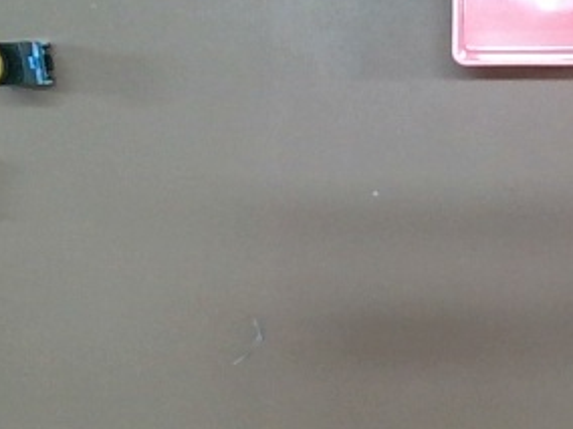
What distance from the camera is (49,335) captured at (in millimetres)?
630

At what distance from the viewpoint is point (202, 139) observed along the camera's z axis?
1.901 ft

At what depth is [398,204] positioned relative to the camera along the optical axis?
0.562 m

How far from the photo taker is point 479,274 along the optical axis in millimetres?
560

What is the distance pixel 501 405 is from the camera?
57.5cm

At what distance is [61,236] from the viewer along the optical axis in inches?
24.14

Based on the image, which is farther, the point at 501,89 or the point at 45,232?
the point at 45,232

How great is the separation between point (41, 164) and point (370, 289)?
25.7 centimetres

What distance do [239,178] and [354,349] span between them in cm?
15.3

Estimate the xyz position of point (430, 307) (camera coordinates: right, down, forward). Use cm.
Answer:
(10.7, 6.9, 57.1)

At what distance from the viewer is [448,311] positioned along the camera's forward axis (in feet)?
1.867

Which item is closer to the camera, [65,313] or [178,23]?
[178,23]

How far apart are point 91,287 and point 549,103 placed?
1.195 ft

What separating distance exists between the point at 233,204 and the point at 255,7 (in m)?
0.141

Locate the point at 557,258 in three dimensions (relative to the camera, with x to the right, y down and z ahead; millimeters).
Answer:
(197, 32, 547)

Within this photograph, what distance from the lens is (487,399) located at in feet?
1.891

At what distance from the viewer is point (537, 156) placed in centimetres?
53.7

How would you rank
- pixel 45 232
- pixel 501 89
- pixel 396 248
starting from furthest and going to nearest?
pixel 45 232 → pixel 396 248 → pixel 501 89

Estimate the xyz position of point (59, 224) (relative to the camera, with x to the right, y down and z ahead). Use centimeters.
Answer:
(-16.4, 0.8, 61.1)

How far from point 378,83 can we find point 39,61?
0.232 metres

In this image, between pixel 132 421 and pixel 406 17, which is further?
pixel 132 421

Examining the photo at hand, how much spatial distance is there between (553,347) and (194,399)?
27.7 centimetres

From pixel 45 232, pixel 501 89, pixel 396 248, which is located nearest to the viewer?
pixel 501 89
